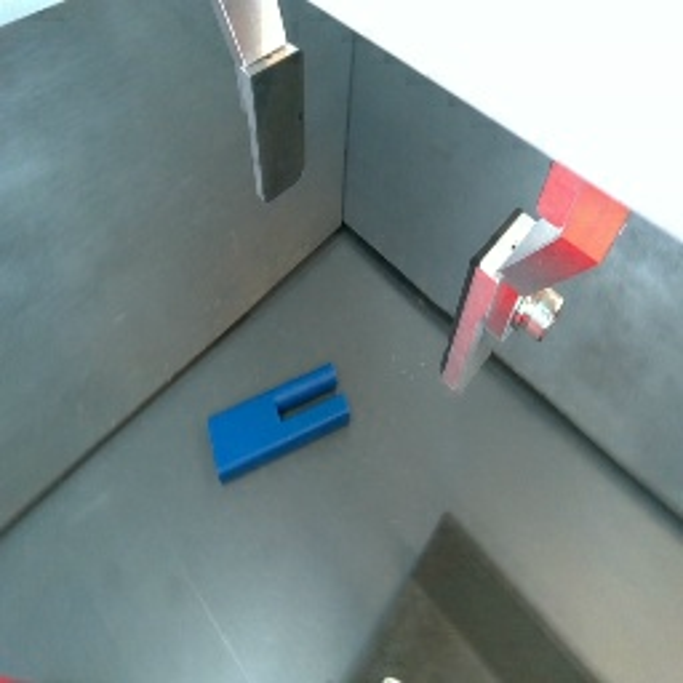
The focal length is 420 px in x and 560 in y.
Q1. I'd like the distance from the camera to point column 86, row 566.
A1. 10.8 inches

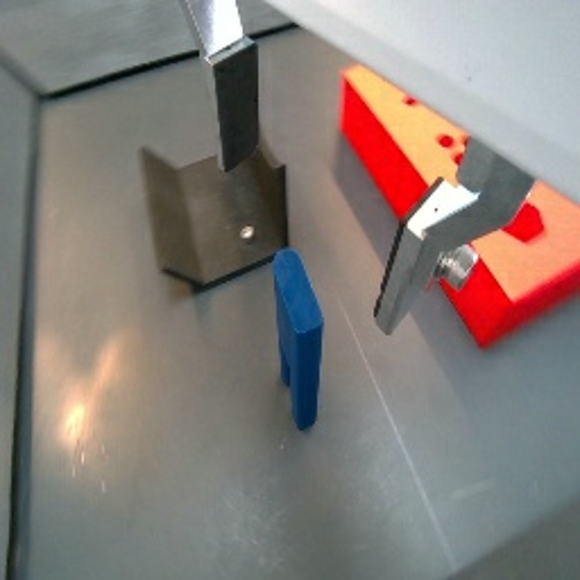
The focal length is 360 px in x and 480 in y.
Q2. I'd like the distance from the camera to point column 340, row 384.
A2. 10.3 inches

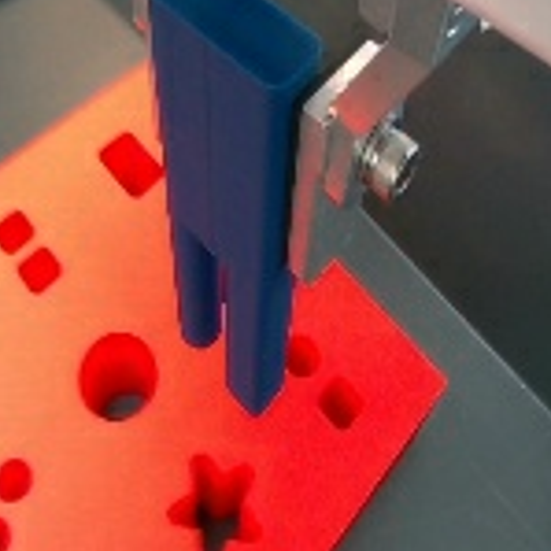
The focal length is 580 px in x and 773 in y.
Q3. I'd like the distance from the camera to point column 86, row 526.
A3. 9.2 inches

